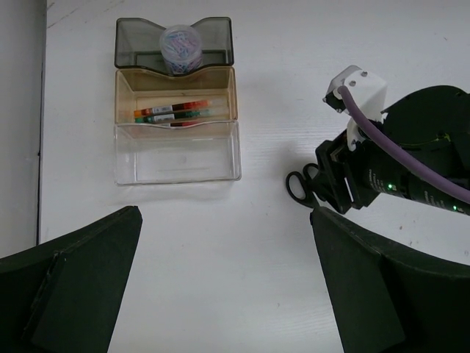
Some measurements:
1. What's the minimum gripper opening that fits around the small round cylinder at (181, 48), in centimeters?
5.9 cm
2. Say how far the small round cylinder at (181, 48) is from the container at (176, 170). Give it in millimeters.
177 mm
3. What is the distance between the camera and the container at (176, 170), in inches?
17.0 in
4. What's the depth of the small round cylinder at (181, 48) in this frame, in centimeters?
41.3 cm
